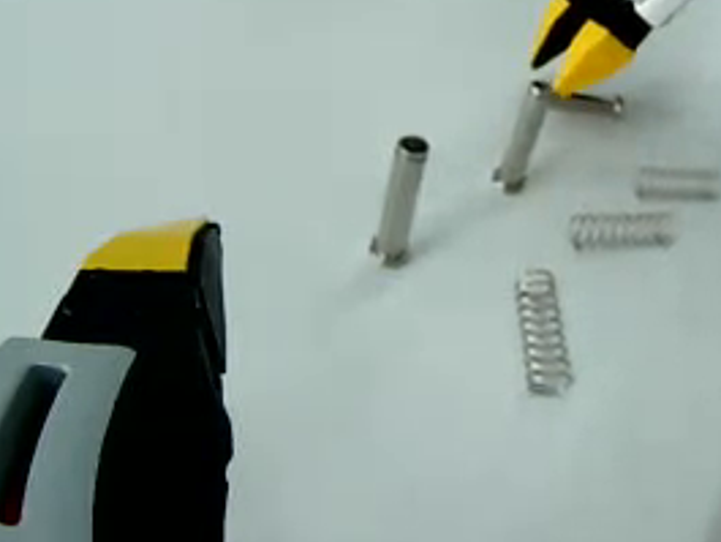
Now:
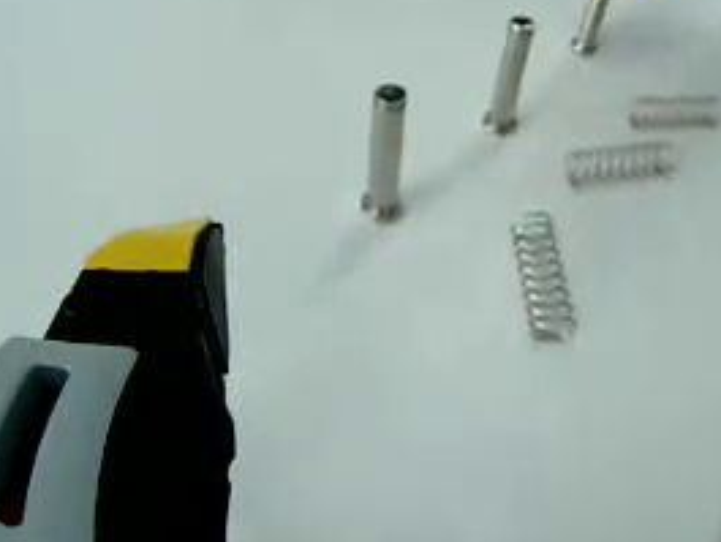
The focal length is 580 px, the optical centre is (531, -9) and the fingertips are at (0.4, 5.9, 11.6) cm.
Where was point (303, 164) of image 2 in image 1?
[315, 203]
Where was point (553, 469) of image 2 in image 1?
[541, 515]
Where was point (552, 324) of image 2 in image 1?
[549, 379]
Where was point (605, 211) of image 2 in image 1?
[605, 275]
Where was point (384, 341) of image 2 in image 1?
[386, 382]
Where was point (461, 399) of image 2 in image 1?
[457, 443]
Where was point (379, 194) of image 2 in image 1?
[388, 241]
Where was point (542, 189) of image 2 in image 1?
[546, 249]
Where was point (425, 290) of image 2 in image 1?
[429, 336]
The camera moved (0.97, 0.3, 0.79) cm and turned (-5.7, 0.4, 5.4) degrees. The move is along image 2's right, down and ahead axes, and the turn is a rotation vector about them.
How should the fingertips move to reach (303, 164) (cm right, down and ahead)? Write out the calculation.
In image 1: (315, 203)
Lens distortion: significant, but it mostly cancels in the depth
Corrected for the turn = (315, 203) rotated by (5.7, -0.4, -5.4) degrees = (335, 159)
Shift in x = 335 - 303 = 32 px
Pixels from centre = 335 - 531 = -196 px
Depth = (focal length * move right - pixels from centre * move ahead) / shift = (580 * 0.97 - (-196) * 0.79) / 32 = (562.6 - (-154.84)) / 32 = 717.44 / 32 = 22.4 cm
Right of the camera: about -9.7 cm
Down from the camera: about 7.3 cm
From the fingertips = (right, down, depth) - fingertips = (-9.7, 7.3, 22.4) - (0.4, 5.9, 11.6) = (-10.1, 1.4, 10.8) cm
Between the fingers? no
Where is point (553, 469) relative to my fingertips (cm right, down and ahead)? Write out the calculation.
In image 1: (541, 515)
Lens distortion: too large to triangulate
Depth: about 12.7 cm
Right of the camera: about 0.6 cm
Down from the camera: about 14.1 cm
From the fingertips = (right, down, depth) - fingertips = (0.6, 14.1, 12.7) - (0.4, 5.9, 11.6) = (0.2, 8.2, 1.1) cm
Between the fingers? no
